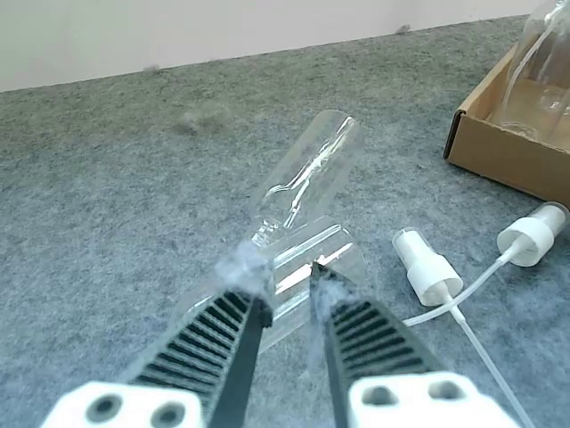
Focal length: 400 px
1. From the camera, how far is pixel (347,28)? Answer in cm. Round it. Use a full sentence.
The camera is separated from pixel (347,28) by 43 centimetres.
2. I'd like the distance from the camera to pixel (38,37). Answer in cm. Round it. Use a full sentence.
The camera's distance to pixel (38,37) comes out to 38 centimetres.
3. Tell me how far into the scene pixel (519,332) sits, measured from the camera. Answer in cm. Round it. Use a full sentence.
The z-distance from the camera to pixel (519,332) is 20 centimetres.
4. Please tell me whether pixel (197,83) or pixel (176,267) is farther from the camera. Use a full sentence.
Between pixel (176,267) and pixel (197,83), the one that lies farther from the camera is pixel (197,83).
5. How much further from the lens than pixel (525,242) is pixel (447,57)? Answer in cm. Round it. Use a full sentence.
Depth-wise, pixel (447,57) exceeds pixel (525,242) by 18 centimetres.
